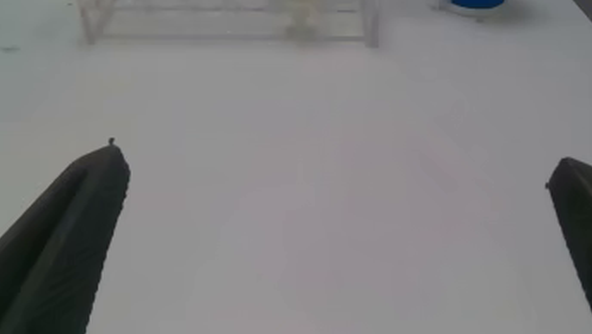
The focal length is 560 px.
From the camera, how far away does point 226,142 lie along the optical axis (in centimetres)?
36.0

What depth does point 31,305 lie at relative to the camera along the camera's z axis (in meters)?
0.076

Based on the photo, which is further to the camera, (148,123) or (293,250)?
(148,123)

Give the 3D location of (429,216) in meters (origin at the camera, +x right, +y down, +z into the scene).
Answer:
(0.074, 0.028, 0.312)

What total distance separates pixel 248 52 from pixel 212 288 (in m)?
0.232

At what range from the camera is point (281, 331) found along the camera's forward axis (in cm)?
25.3

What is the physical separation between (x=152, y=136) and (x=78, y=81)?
93 millimetres

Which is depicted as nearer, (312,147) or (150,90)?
(312,147)

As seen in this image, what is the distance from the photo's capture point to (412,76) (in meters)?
0.425

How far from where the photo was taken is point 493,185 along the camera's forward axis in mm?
333

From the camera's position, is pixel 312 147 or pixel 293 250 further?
pixel 312 147

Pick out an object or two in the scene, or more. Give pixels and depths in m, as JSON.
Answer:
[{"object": "desk", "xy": [331, 259], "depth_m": 0.287}]

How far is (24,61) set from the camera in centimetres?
43.6

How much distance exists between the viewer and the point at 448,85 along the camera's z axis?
41.7 cm

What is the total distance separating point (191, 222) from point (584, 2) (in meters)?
1.596

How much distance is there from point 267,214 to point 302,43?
19.6cm

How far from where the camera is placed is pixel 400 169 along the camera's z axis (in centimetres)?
34.1

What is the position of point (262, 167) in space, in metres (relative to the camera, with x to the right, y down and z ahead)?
(-0.020, 0.001, 0.341)
